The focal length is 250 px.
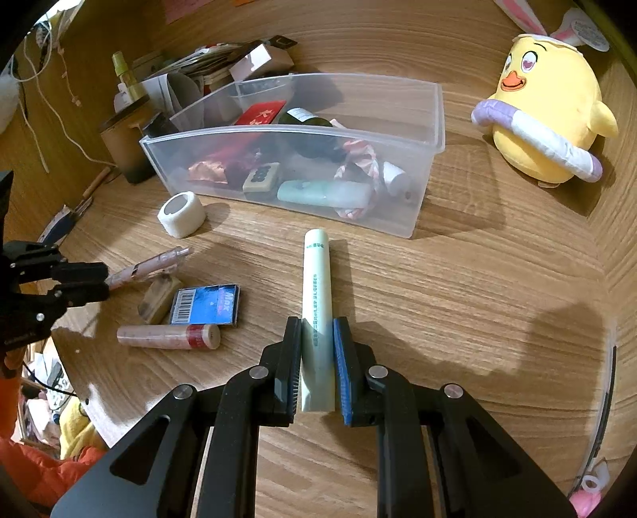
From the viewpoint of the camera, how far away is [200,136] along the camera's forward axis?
0.150 metres

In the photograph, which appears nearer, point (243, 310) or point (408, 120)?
point (243, 310)

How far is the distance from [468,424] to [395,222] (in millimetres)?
126

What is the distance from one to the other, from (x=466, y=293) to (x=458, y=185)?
0.111 meters

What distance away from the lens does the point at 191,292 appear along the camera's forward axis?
0.148 m

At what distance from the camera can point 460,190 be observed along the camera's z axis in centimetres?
18.2

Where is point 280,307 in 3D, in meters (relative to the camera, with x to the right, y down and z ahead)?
(-0.020, 0.025, 0.143)

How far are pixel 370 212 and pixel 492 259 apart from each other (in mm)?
95

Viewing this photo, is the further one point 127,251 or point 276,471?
point 127,251

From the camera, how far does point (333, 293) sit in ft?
0.470

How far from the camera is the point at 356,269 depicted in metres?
0.151

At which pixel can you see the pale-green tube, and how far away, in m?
(315,303), 0.124 m

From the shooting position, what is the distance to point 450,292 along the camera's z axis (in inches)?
5.17

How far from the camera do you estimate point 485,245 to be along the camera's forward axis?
0.479ft

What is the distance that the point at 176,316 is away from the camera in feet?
0.455

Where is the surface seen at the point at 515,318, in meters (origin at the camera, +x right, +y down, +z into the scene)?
(0.126, 0.033, 0.112)

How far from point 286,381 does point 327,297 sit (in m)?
0.059
